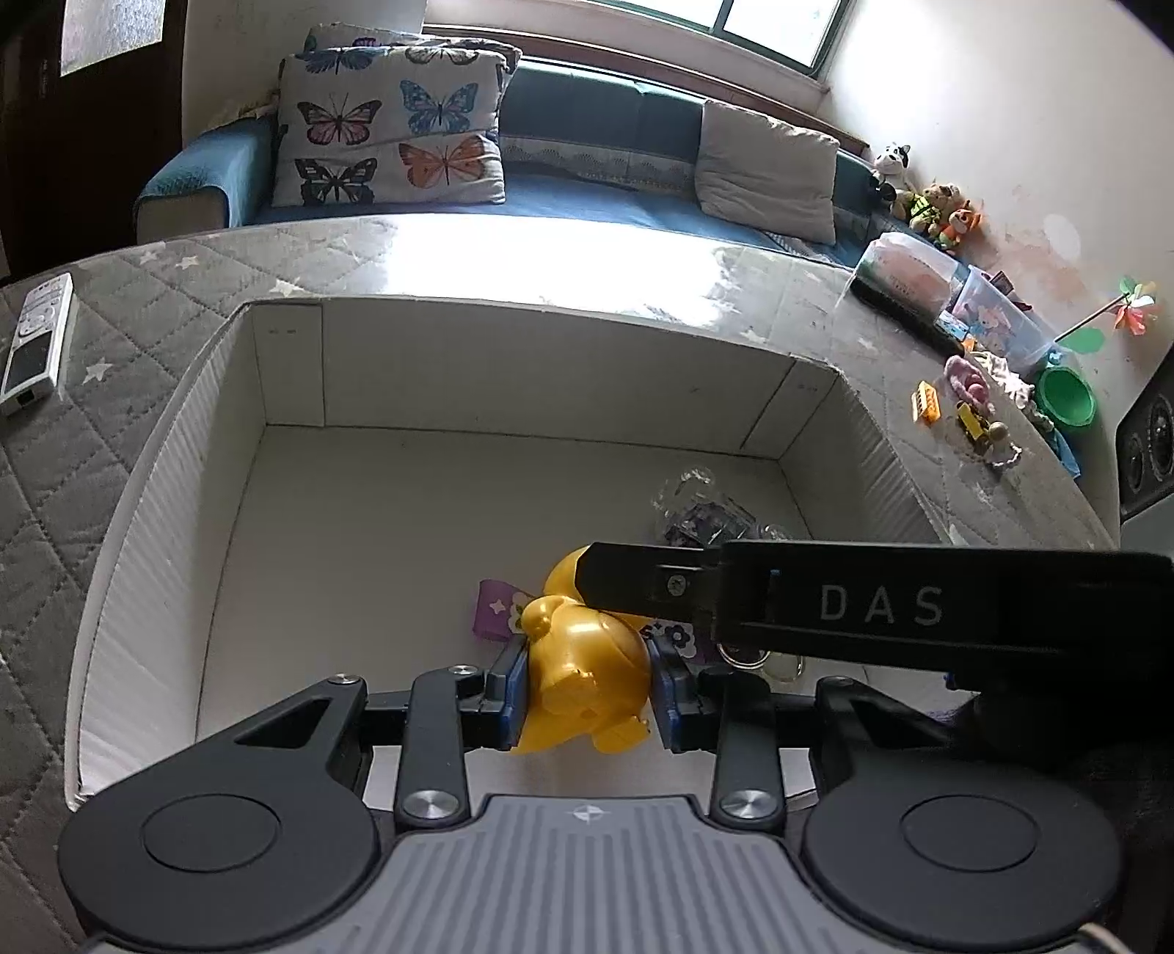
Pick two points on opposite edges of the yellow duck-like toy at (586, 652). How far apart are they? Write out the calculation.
Physical span ≈ 2.8 cm
Edges: (530, 650), (646, 655)
Span in the image = sqrt((646 - 530)^2 + (655 - 650)^2) = 116 px
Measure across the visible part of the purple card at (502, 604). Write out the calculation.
Physical span ≈ 2.1 cm
Edges: (496, 642), (507, 583)
Span in the image = sqrt((507 - 496)^2 + (642 - 583)^2) = 60 px
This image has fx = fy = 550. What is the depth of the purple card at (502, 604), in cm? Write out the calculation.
Depth = focal length * physical span / span in the image = 550 * 2.1 / 60 = 19.2 cm
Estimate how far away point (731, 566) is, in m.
0.088
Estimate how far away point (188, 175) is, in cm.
67.5
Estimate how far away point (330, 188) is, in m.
1.046
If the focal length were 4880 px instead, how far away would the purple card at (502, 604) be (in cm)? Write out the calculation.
Depth = focal length * physical span / span in the image = 4880 * 2.1 / 60 = 170.8 cm
